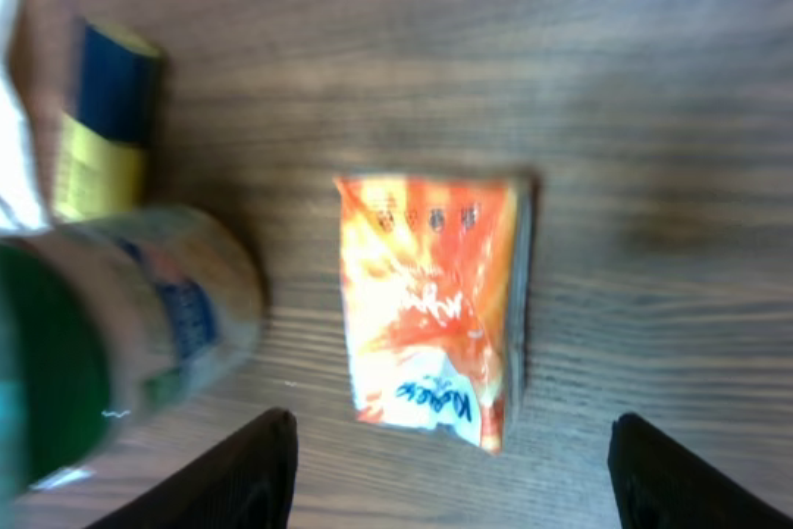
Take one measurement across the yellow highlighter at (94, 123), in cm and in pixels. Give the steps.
True size: about 3.0 cm
Edges: (63, 119), (150, 131)
Apparent size = sqrt((150 - 63)^2 + (131 - 119)^2) = 88 px
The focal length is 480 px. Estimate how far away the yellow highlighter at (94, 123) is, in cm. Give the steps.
Distance = focal length * true size / apparent size = 480 * 3.0 / 88 = 16.4 cm
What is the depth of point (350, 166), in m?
0.152
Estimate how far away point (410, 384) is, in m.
0.135
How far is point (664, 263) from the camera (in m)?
0.130
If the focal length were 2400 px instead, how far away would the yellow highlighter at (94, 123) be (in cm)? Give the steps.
Distance = focal length * true size / apparent size = 2400 * 3.0 / 88 = 81.8 cm
